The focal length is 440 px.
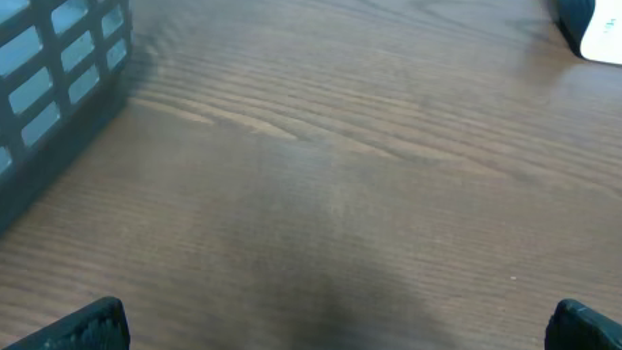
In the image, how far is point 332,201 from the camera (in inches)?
11.15

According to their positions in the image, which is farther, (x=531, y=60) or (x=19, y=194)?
(x=531, y=60)

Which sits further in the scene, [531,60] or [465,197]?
[531,60]

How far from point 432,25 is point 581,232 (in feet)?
0.858

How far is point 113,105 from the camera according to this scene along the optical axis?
0.322 meters

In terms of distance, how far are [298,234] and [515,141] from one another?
196 millimetres

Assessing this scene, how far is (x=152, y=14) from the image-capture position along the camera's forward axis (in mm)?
406

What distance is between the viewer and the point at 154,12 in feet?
1.340

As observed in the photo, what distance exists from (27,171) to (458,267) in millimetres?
251

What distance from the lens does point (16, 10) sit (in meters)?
0.189

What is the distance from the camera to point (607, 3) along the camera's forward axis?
0.397m

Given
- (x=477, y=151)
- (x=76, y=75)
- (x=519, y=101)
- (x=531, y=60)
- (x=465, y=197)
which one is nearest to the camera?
(x=76, y=75)

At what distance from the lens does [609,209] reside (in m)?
0.302

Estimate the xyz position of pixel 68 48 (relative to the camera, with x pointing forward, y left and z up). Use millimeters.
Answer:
(237, 127, 67)

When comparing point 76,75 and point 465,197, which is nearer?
point 76,75

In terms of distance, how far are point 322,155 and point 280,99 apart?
0.213 feet

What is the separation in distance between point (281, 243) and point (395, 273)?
6.8cm

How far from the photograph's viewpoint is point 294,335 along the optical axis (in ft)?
0.734

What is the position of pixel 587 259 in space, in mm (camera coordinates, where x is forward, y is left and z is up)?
(271, -177, -54)

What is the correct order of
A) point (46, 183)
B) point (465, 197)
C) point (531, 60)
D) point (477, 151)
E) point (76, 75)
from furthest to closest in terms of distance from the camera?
point (531, 60) > point (477, 151) > point (465, 197) > point (46, 183) > point (76, 75)

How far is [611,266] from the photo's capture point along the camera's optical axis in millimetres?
270

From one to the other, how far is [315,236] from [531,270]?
5.25 inches

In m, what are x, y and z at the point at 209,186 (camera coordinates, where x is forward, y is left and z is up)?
(0.281, 0.063, -0.007)
